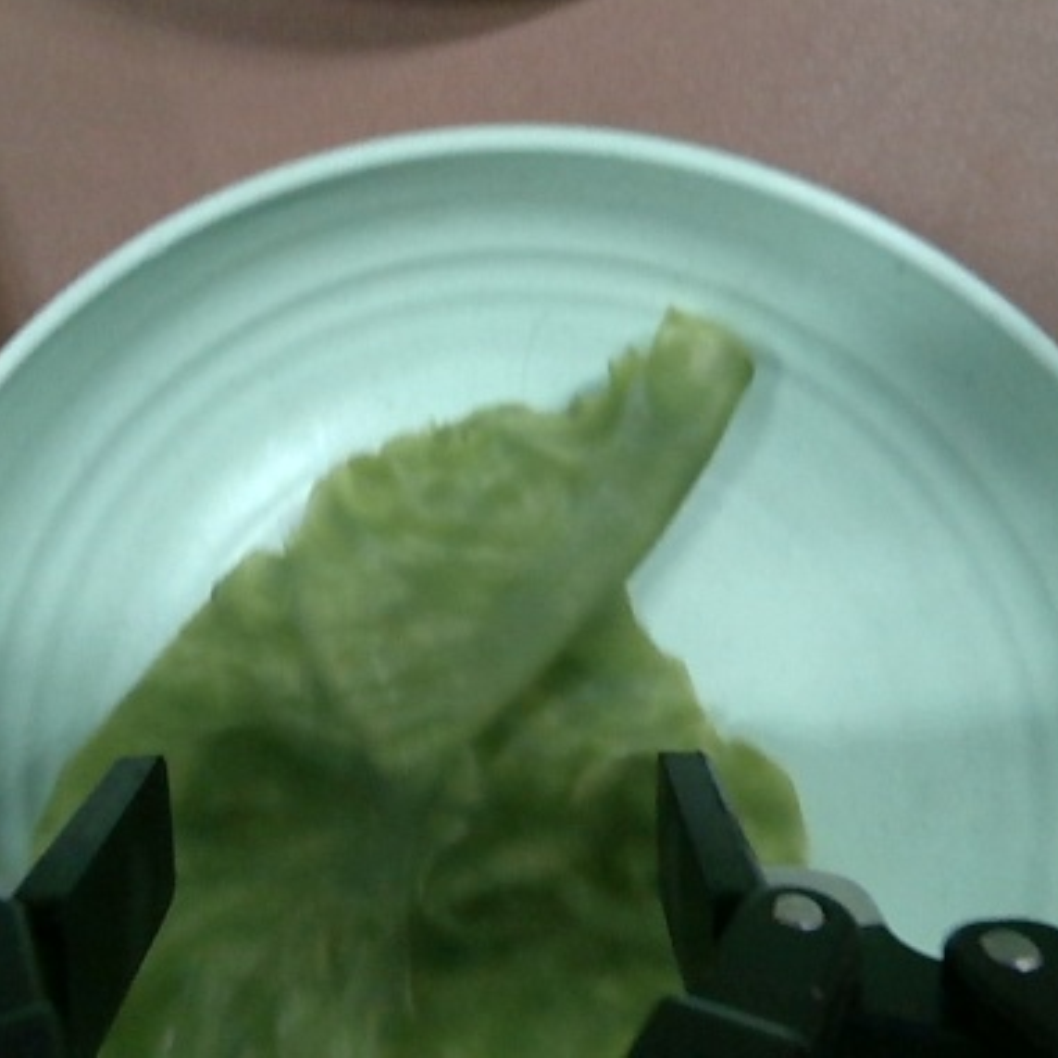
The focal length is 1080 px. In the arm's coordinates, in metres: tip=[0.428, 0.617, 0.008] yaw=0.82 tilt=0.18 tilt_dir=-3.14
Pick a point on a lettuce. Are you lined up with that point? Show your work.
Lettuce: at (423, 753)
Going straight down, the gripper lands at: (413, 787)
Offset right in the picture: about 0.004 m
Offset up in the picture: about 0.009 m
Picture right, in the arm's axes = (cos(yaw), sin(yaw)) = (cos(0.82), sin(0.82)) = (0.682, 0.731)
Picture up, in the arm's axes = (-sin(yaw), cos(yaw)) = (-0.731, 0.682)
Move = offset right * picture right + offset up * picture up = 0.004 * (0.682, 0.731) + 0.009 * (-0.731, 0.682) = (-0.004, 0.009) m
Goal = tip + move = (0.428, 0.617) + (-0.004, 0.009) = (0.424, 0.626) m
Length of the move = sqrt((-0.004)^2 + 0.009^2) = 0.010 m
Lined up (within 0.02 m)? 0.010 < 0.02, so yes
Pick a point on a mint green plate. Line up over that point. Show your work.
Mint green plate: at (978, 476)
Going straight down, the gripper lands at: (413, 787)
Offset right in the picture: about 0.082 m
Offset up in the picture: about 0.047 m
Picture right, in the arm's axes = (cos(yaw), sin(yaw)) = (cos(0.82), sin(0.82)) = (0.682, 0.731)
Picture up, in the arm's axes = (-sin(yaw), cos(yaw)) = (-0.731, 0.682)
Move = offset right * picture right + offset up * picture up = 0.082 * (0.682, 0.731) + 0.047 * (-0.731, 0.682) = (0.022, 0.092) m
Goal = tip + move = (0.428, 0.617) + (0.022, 0.092) = (0.450, 0.709) m
Length of the move = sqrt(0.022^2 + 0.092^2) = 0.095 m
Already lined up (within 0.02 m)? 0.095 >= 0.02, so no
